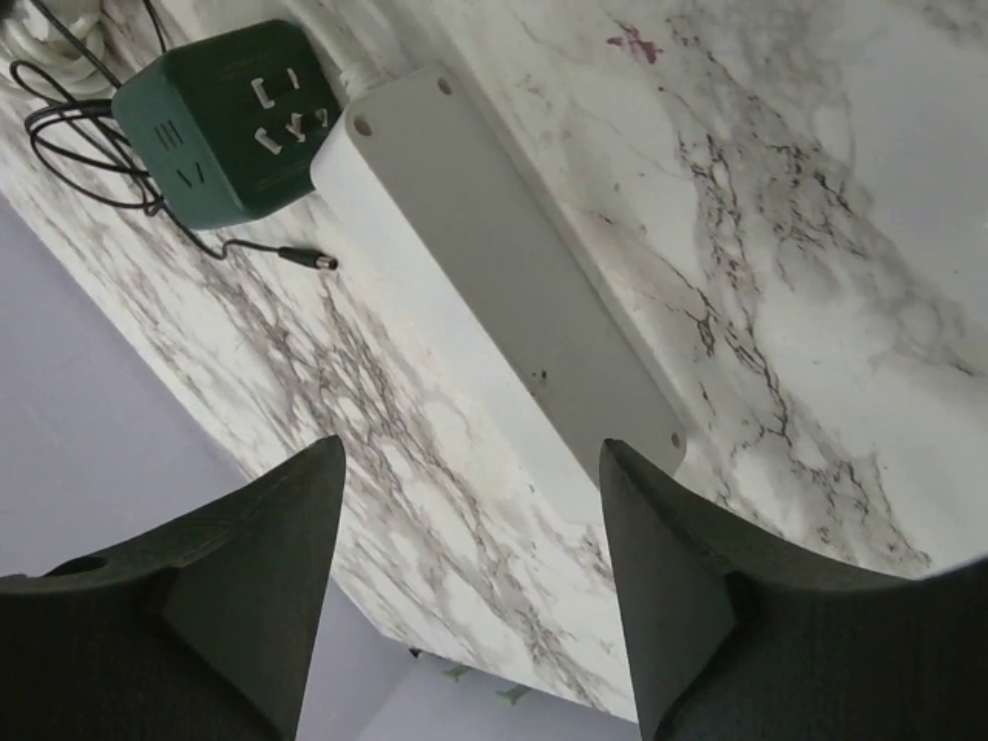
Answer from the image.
If one person said the white power strip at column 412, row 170 is left of the green plug adapter and another said the green plug adapter is left of the white power strip, which claim would be right, the second claim or the first claim?
=> The second claim.
If the white power strip is pushed straight away from the green plug adapter, which way does the white power strip slide in the image, right or left?
=> Right.
